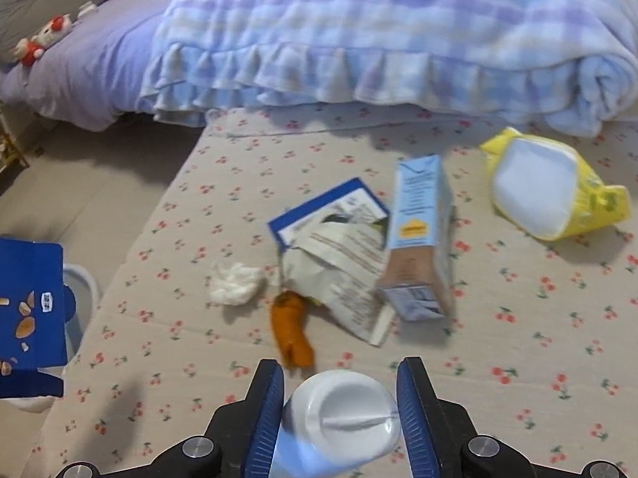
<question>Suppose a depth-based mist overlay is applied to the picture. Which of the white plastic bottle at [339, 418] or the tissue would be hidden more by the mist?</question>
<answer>the tissue</answer>
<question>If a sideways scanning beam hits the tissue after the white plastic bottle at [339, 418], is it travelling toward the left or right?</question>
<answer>left</answer>
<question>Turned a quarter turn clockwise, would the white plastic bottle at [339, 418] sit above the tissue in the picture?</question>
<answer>no</answer>
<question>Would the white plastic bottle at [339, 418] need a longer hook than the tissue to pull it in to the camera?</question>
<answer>no</answer>
